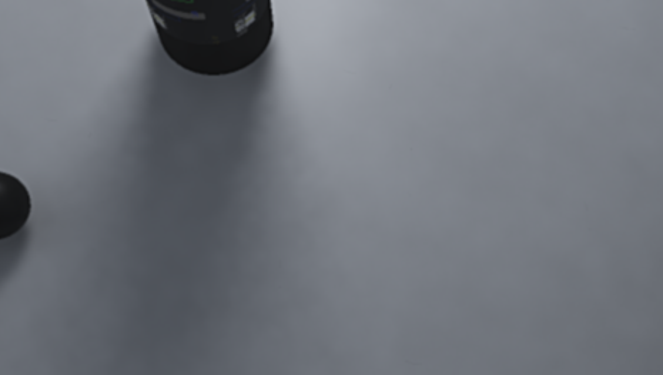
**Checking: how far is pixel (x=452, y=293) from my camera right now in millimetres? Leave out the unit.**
521

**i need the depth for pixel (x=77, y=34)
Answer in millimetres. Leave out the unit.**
585

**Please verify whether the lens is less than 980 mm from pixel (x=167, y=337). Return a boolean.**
True

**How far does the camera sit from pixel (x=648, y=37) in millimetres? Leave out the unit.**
583

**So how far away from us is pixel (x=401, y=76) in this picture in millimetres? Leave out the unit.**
573

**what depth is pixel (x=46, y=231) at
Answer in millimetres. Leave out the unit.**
536

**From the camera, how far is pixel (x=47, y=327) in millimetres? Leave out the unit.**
515

